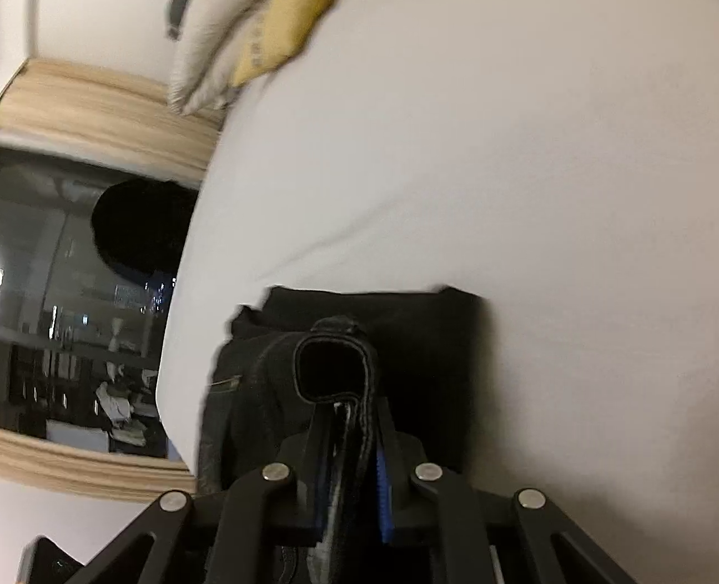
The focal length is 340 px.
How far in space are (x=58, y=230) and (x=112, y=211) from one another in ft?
2.841

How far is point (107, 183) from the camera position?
2214mm

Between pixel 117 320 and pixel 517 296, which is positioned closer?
pixel 517 296

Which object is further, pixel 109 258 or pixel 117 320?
pixel 117 320

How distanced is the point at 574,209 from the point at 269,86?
2.994 feet

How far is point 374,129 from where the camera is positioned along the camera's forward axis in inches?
11.73

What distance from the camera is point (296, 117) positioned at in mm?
502

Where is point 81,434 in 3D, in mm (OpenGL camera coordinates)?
(-2763, -1360, -2367)

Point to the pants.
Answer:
[433,333]

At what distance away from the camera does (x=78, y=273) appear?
214.4 centimetres

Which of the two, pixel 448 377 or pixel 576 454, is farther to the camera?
pixel 448 377

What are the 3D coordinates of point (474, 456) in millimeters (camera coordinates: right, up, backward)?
(57, -79, -147)

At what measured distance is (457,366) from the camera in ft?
0.514

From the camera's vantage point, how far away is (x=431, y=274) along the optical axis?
203 millimetres

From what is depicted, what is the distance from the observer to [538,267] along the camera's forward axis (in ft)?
0.488

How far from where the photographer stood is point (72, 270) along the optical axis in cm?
210.6

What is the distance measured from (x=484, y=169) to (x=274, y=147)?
0.452 m

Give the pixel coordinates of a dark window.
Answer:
(44, 294)

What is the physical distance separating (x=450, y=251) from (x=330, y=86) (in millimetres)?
367
